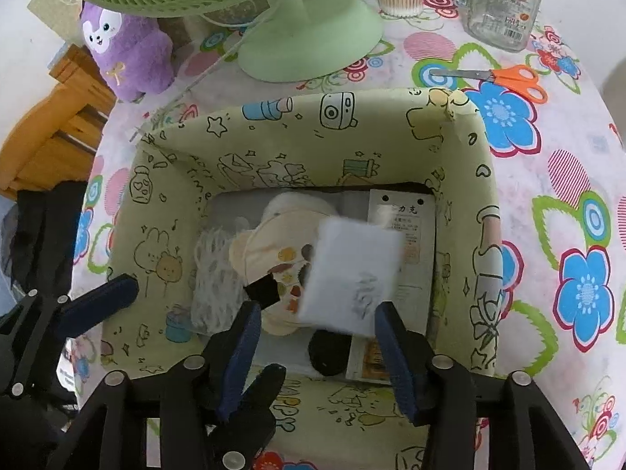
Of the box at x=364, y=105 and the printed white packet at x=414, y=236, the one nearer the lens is the box.
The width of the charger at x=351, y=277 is 4.3 cm.
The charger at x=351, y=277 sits 13.3 cm from the camera.
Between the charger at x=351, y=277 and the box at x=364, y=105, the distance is 8.1 cm.
